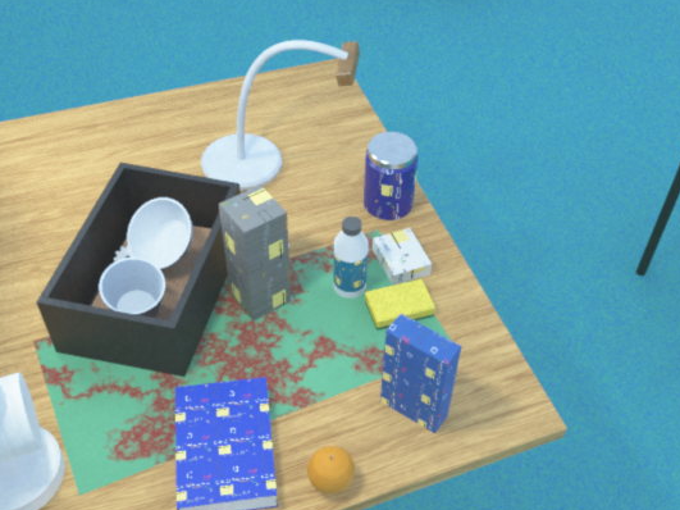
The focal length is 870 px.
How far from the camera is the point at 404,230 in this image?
1.480 meters

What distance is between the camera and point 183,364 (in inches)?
51.01

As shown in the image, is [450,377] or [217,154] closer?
[450,377]

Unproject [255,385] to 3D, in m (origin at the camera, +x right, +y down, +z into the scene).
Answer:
(-0.121, 0.187, 1.262)

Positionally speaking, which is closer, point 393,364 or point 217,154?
point 393,364

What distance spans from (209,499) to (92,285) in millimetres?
431

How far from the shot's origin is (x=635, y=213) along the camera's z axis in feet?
8.352

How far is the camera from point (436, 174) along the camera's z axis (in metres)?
2.643

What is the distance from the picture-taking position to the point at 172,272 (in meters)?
1.410

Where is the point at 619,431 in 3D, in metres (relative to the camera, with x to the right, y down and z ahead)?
(0.675, 0.426, 2.048)

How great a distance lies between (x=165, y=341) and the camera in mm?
1252

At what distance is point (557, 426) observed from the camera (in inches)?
49.54

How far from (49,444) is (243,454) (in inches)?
10.25

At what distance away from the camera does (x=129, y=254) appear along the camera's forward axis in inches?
54.97

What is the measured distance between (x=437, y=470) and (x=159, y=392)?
0.421m

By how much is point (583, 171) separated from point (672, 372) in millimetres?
760

